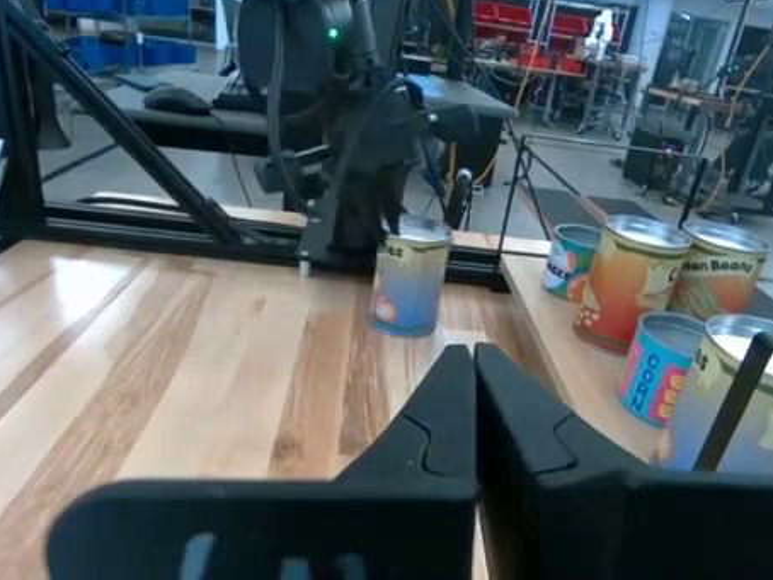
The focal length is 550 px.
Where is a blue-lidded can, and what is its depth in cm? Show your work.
Position in the image: (412, 255)
Edges: (399, 333), (419, 216)
Span in pixels = sqrt((419 - 399)**2 + (333 - 216)**2) = 119 px
Actual span ~ 11.3 cm
Distance = focal length * actual span / span in pixels = 550 * 11.3 / 119 = 52.2 cm
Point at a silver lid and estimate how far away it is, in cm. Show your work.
Position in the image: (727, 237)
Edges: (682, 228), (768, 245)
Span in pixels = sqrt((768 - 682)**2 + (245 - 228)**2) = 88 px
Actual span ~ 7.0 cm
Distance = focal length * actual span / span in pixels = 550 * 7.0 / 88 = 43.8 cm
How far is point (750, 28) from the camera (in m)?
3.806
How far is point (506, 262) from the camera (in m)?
0.614
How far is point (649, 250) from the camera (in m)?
0.416
